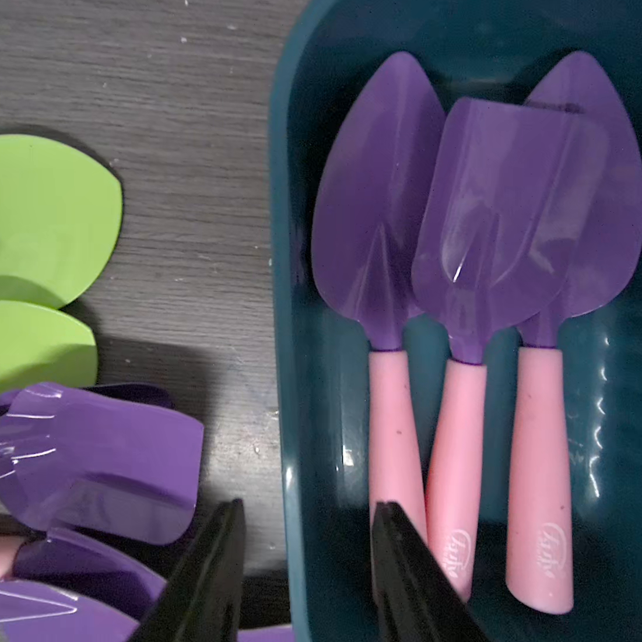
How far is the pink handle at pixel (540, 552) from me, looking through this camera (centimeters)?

approx. 15.3 centimeters

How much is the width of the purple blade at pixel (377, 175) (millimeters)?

approx. 41 millimeters

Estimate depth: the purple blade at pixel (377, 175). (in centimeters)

approx. 14.5 centimeters

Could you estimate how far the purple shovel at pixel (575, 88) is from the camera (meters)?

approx. 0.146 meters

